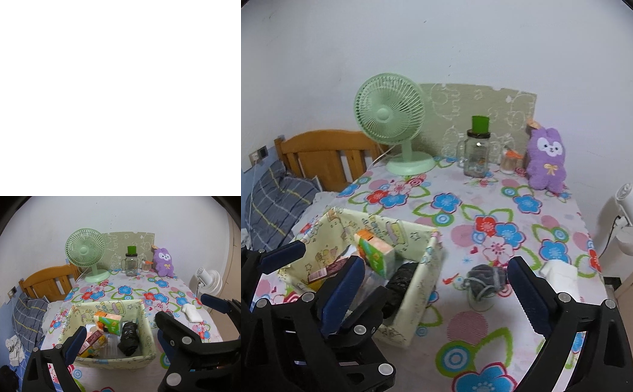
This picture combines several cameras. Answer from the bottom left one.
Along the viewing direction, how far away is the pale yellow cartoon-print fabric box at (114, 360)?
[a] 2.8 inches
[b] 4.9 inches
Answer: [b] 4.9 inches
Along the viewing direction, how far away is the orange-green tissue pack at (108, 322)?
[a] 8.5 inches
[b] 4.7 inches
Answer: [a] 8.5 inches
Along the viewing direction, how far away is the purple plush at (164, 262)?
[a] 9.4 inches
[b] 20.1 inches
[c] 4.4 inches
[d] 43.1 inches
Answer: [b] 20.1 inches
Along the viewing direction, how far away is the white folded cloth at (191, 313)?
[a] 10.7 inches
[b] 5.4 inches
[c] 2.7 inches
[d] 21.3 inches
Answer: [a] 10.7 inches
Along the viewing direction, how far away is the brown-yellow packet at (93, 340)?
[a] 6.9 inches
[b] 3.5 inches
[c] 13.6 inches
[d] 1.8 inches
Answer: [a] 6.9 inches
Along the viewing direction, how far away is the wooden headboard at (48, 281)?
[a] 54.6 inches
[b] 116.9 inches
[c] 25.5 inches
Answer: [c] 25.5 inches
